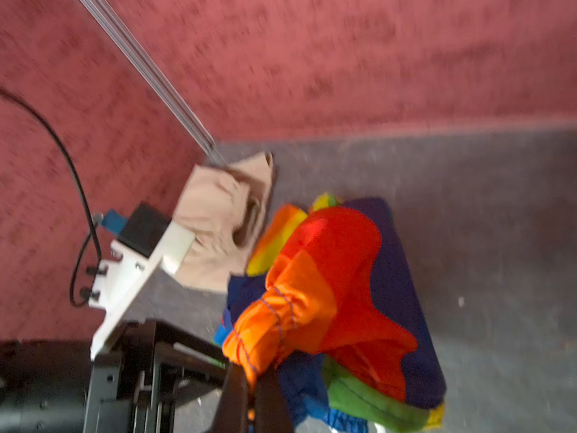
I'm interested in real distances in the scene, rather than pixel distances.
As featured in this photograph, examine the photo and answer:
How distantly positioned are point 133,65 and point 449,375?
0.856 metres

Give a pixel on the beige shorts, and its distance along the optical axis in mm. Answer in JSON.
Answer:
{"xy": [219, 218], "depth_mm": 598}

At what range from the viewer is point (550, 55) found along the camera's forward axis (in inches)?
16.43

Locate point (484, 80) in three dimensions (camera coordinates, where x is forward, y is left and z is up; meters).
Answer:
(0.467, -0.293, 0.196)

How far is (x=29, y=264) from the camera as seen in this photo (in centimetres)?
50.9

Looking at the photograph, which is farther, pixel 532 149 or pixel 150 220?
pixel 532 149

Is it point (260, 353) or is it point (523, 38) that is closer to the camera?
point (260, 353)

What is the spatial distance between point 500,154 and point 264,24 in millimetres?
437

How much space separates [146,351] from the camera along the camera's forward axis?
158mm

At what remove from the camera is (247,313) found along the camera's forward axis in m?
0.093

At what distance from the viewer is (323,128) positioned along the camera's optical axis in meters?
0.670

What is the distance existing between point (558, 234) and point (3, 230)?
90.5cm

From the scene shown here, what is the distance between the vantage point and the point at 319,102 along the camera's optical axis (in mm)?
607

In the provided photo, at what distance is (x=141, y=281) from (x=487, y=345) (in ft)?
1.296

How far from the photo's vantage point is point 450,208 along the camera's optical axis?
1.521 feet

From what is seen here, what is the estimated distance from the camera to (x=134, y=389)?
146mm

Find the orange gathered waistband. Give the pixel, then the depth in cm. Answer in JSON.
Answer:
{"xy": [266, 319], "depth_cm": 8.9}

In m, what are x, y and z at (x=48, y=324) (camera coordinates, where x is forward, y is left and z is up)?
(0.553, 0.551, -0.234)
